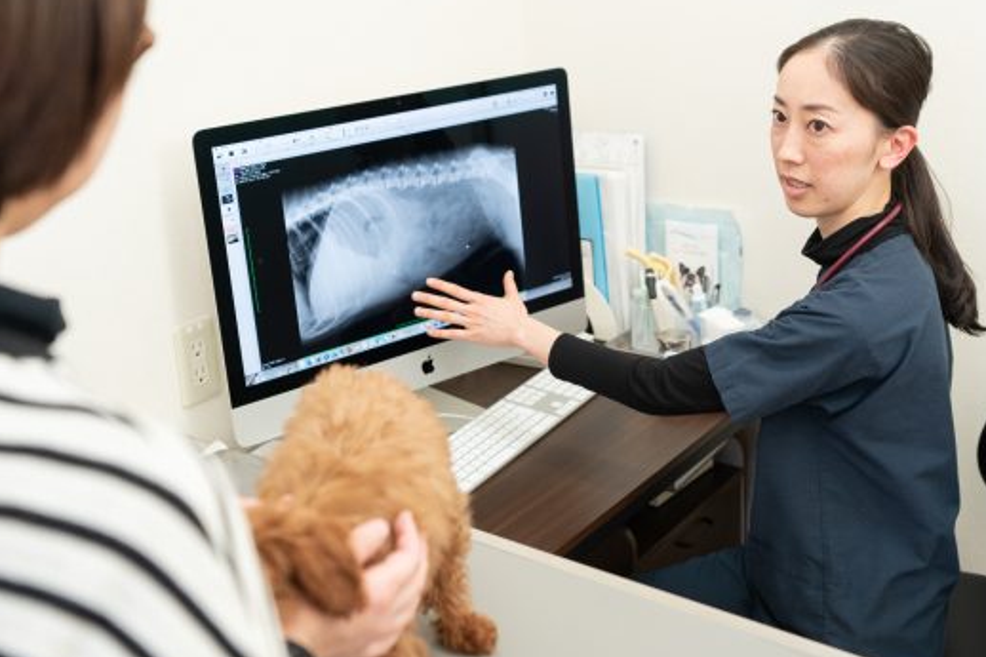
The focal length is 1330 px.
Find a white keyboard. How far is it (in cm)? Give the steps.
Pixel: (512, 427)
Edge pixels: (453, 471), (573, 383)
Span in pixels = sqrt((573 - 453)^2 + (471 - 383)^2) = 149 px
Physical span: about 22.9 cm
Distance from the camera = focal length * physical span / span in pixels = 1330 * 22.9 / 149 = 204.4 cm
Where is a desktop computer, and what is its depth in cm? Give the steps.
Pixel: (385, 233)
Edge pixels: (217, 309), (568, 149)
Span in pixels = sqrt((568 - 217)^2 + (309 - 149)^2) = 386 px
Physical span: about 58.0 cm
Distance from the camera = focal length * physical span / span in pixels = 1330 * 58.0 / 386 = 199.8 cm
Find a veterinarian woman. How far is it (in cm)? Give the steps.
Pixel: (819, 368)
Edge pixels: (813, 637), (825, 31)
Span in pixels = sqrt((825 - 813)^2 + (637 - 31)^2) = 606 px
Physical span: about 83.2 cm
Distance from the camera = focal length * physical span / span in pixels = 1330 * 83.2 / 606 = 182.6 cm
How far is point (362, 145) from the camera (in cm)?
196.6
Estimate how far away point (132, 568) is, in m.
0.943
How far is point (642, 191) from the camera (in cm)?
258.7
